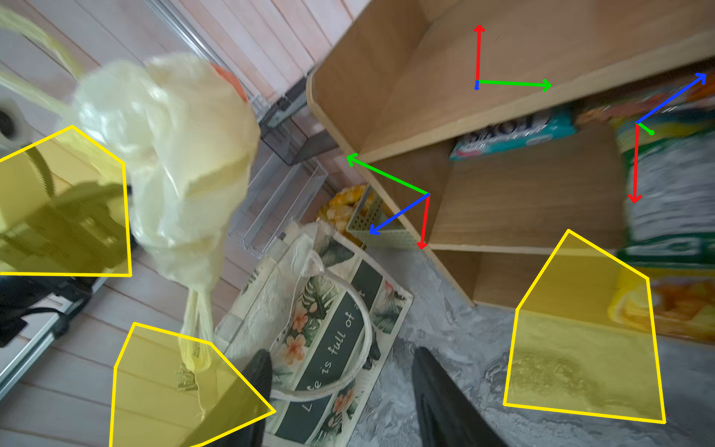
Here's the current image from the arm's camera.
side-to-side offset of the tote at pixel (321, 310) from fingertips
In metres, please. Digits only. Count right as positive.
-0.027

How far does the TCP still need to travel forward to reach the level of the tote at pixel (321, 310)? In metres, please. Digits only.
0.235

